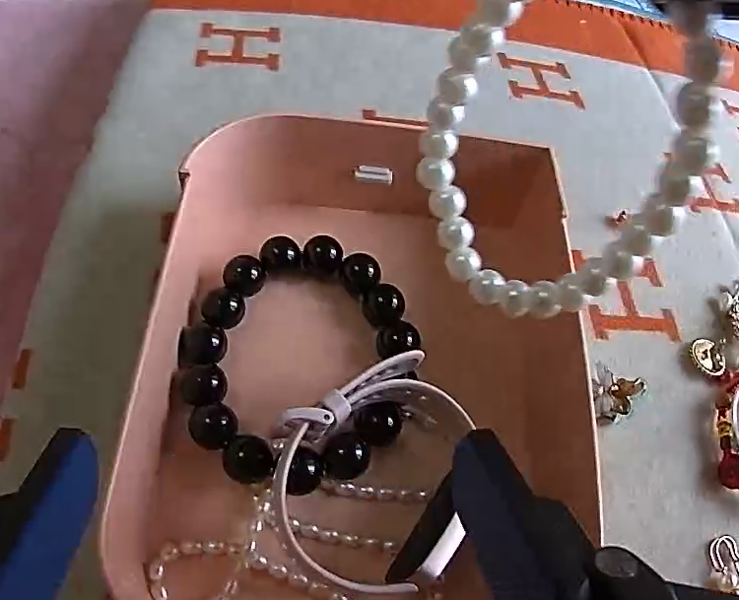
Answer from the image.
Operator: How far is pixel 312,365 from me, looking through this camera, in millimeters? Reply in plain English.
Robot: From the lens, pixel 312,365 is about 206 mm away.
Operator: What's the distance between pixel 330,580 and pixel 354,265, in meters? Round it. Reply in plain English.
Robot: A string stretched from pixel 330,580 to pixel 354,265 would measure 0.11 m.
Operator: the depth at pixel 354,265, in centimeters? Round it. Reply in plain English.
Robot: From the lens, pixel 354,265 is about 22 cm away.
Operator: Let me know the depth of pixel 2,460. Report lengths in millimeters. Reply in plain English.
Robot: Measured from the camera, pixel 2,460 is 172 mm away.
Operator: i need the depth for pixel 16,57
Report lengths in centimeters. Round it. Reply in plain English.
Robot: The camera is separated from pixel 16,57 by 47 cm.
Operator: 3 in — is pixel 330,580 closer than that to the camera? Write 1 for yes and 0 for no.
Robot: 0
